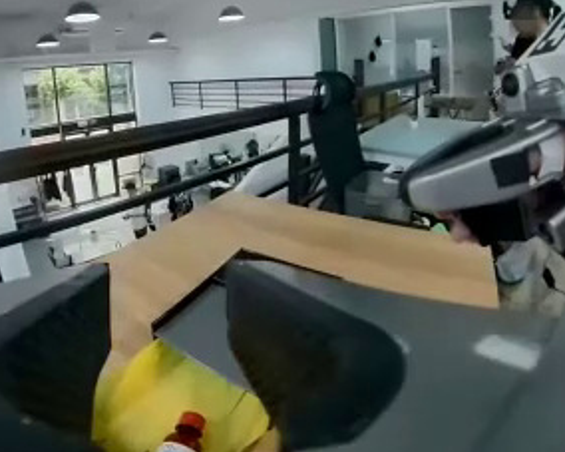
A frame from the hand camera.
Depth-wise, which is further back, the spot at pixel (122, 343) or the spot at pixel (114, 387)?
Of the spot at pixel (122, 343) and the spot at pixel (114, 387), the camera is farther from the spot at pixel (122, 343).
how much deeper in the frame is the spot at pixel (394, 156) than the spot at pixel (313, 227)
The extra depth of the spot at pixel (394, 156) over the spot at pixel (313, 227) is 687 millimetres.
Where along the depth axis is the spot at pixel (323, 108), counting from the camera?
The estimated depth of the spot at pixel (323, 108) from the camera is 1260 millimetres.
I'd like to know the distance between the spot at pixel (384, 192) and the spot at pixel (323, 108).
The distance from the spot at pixel (384, 192) to the spot at pixel (323, 108) is 450 millimetres.
From the camera, how far is the spot at pixel (384, 192)?
The scene depth at the spot at pixel (384, 192) is 1377 millimetres.
Distance of the spot at pixel (217, 259) from the lens?
The scene depth at the spot at pixel (217, 259) is 731 millimetres.
